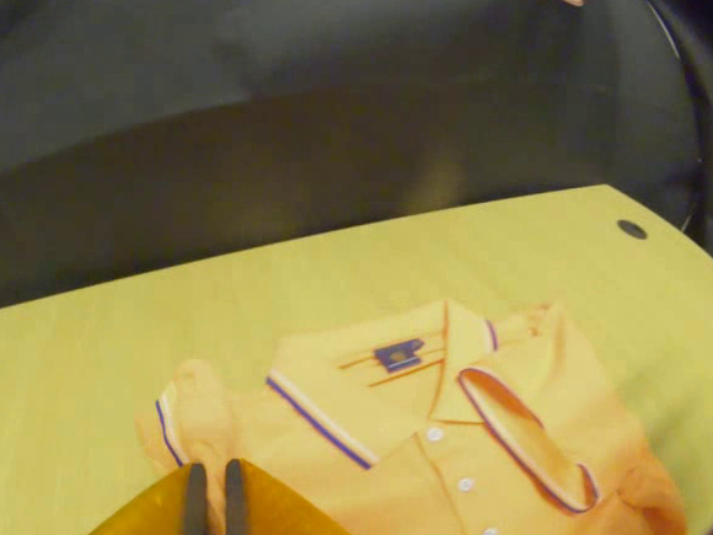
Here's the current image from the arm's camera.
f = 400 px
(1) What's the camera's distance to pixel (23, 358)? I need it in metres.
Solution: About 0.277 m.
(2) What's the camera's distance to pixel (124, 52)? I need it in metres.
Solution: About 0.296 m.
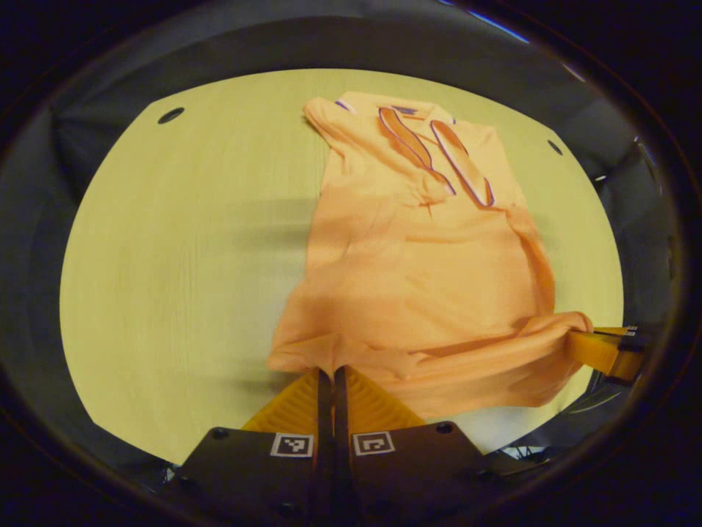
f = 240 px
(3) What's the camera's distance to pixel (426, 264)? I need it in metres.
Solution: About 0.229 m.
(4) What's the camera's distance to pixel (470, 209)? I need it in metres.
Solution: About 0.258 m.
